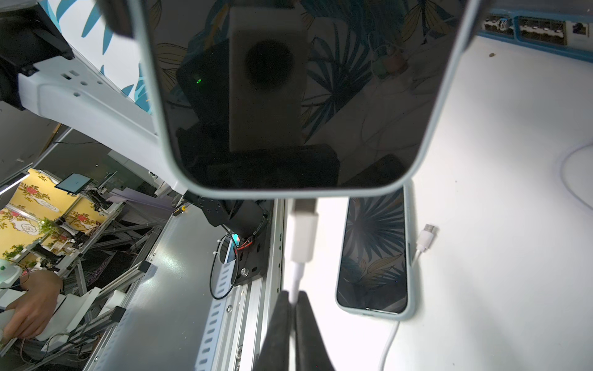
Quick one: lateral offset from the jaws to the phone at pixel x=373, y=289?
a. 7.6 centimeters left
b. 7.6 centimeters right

b

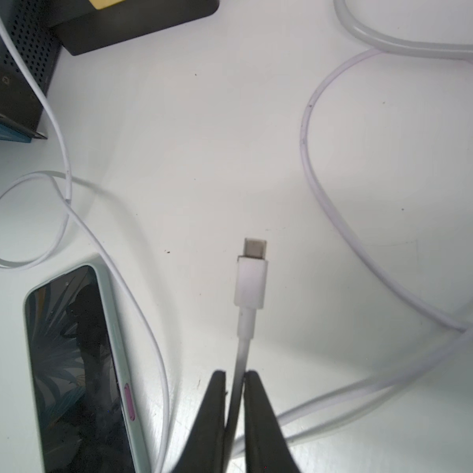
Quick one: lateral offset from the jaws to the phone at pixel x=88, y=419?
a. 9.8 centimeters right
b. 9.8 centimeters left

b

